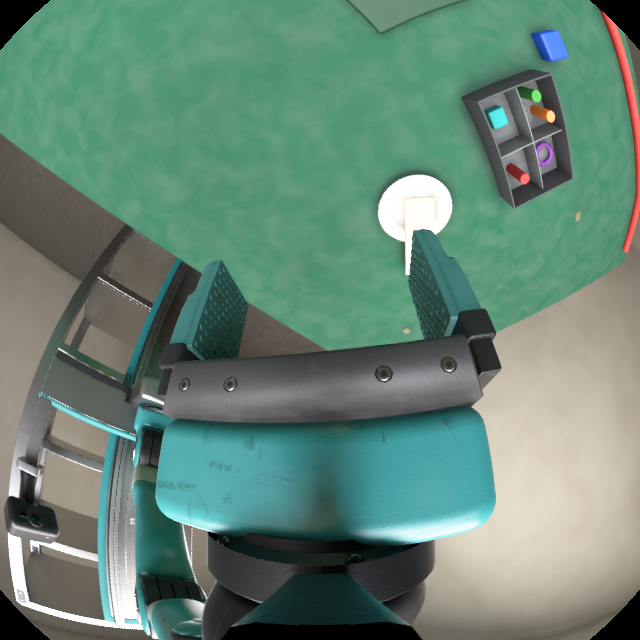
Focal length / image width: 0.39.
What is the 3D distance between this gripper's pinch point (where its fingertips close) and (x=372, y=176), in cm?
26.2

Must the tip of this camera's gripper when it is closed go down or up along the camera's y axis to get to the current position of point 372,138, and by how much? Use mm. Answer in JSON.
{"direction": "up", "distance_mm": 209}

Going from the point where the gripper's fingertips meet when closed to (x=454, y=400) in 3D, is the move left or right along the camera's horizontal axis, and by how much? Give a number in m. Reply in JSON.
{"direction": "right", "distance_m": 0.033}

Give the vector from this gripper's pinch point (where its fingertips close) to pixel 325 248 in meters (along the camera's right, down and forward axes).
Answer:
(0.010, -0.095, 0.287)

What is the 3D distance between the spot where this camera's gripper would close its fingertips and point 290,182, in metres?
0.256

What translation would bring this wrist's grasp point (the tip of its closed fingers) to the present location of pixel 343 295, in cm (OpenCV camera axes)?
(4.8, -2.4, 38.2)

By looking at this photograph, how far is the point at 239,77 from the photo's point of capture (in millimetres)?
190

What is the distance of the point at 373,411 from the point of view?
0.057 meters

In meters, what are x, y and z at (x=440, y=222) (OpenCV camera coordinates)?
(0.192, -0.155, 0.349)

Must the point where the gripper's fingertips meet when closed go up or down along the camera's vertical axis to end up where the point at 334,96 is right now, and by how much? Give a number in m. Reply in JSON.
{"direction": "up", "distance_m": 0.243}

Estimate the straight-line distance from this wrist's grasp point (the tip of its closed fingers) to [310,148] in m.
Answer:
0.248

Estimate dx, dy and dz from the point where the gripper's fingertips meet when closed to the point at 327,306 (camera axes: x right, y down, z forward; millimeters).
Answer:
(16, -3, 410)

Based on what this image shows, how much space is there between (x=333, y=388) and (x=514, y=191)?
44.4cm

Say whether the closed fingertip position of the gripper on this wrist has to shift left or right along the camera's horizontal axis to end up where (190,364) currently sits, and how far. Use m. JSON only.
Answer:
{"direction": "left", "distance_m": 0.043}

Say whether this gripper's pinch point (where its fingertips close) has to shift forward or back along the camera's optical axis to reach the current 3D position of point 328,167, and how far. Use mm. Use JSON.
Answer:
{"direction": "forward", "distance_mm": 171}

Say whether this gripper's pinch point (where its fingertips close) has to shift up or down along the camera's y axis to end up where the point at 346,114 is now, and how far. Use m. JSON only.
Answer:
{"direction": "up", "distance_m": 0.228}

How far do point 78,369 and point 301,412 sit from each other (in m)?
0.677

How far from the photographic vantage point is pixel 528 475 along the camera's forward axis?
103.9 centimetres

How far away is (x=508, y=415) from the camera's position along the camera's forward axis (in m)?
1.355

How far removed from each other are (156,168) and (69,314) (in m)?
0.531
